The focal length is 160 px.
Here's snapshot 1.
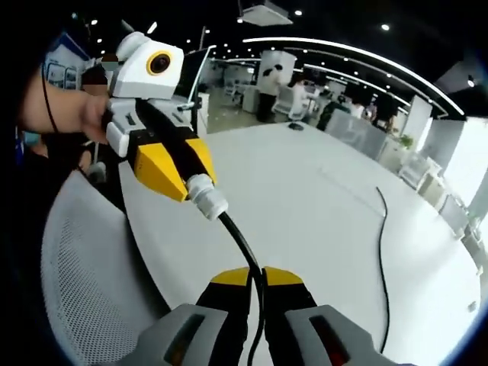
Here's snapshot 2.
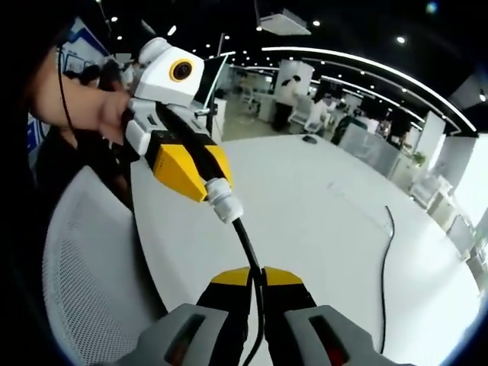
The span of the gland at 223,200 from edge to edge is 1.7 centimeters.
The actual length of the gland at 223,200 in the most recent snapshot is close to 3.3 centimeters.
